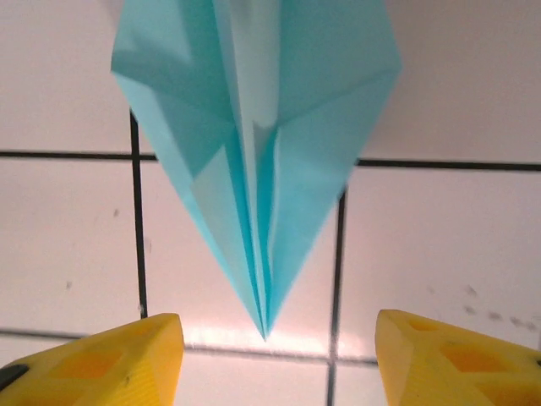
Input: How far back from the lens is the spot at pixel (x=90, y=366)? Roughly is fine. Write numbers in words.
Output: Seven centimetres.
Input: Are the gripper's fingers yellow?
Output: Yes, they are yellow.
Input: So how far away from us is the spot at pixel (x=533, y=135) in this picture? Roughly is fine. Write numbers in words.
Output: Fourteen centimetres.
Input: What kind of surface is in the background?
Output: White tiles with dark lines
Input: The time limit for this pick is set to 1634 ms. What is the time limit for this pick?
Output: 1634 ms
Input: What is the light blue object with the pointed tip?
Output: It looks like a folded paper plane.
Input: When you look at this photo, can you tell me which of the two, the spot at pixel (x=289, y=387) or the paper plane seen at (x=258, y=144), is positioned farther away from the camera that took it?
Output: The spot at pixel (x=289, y=387).
